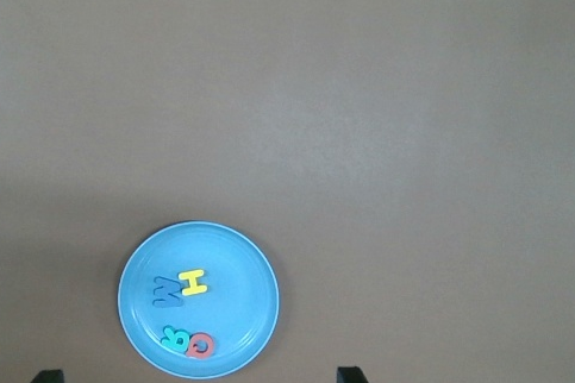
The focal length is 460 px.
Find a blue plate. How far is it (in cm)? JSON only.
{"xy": [199, 299], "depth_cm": 58.2}
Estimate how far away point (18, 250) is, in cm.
58.3
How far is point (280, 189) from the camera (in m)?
0.57
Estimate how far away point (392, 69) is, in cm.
56.1
